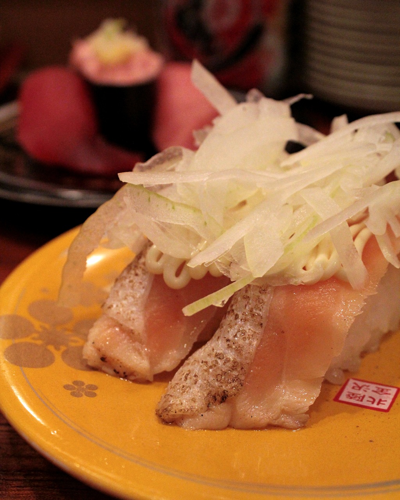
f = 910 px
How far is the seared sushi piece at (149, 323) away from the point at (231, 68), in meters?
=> 0.230 meters
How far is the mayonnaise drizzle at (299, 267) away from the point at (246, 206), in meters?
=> 0.024 meters
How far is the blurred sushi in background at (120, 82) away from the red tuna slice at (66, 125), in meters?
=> 0.027 meters
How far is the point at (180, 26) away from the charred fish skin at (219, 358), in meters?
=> 0.244 meters
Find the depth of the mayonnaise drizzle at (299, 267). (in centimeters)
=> 19.9 centimeters
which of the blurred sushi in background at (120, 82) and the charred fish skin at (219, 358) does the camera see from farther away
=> The blurred sushi in background
